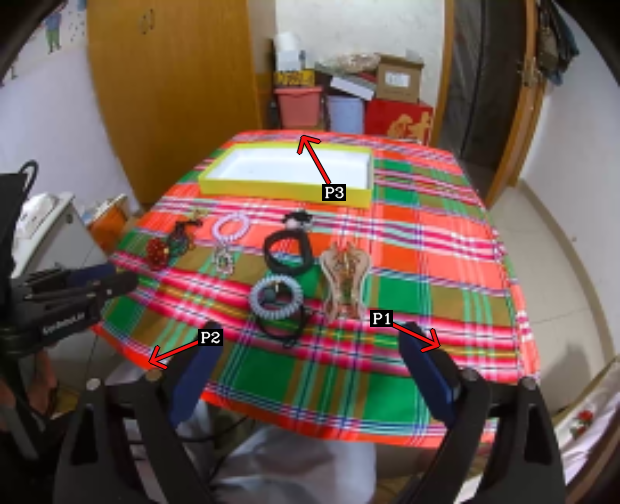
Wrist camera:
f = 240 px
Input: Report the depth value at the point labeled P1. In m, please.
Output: 0.196 m.
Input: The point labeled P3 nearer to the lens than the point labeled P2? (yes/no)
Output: No.
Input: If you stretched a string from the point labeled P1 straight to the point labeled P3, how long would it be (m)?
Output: 0.519 m.
